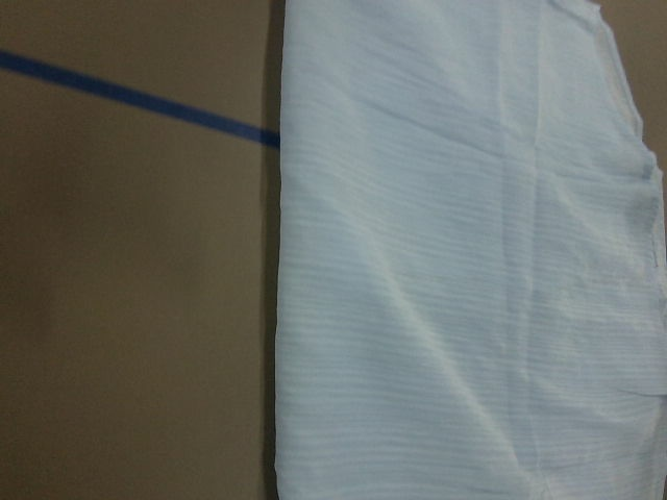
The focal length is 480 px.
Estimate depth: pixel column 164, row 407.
9.5 in
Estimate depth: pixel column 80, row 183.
9.3 in
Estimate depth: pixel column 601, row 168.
14.9 in
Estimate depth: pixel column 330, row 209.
11.1 in
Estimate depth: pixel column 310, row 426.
10.3 in
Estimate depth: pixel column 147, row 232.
9.7 in
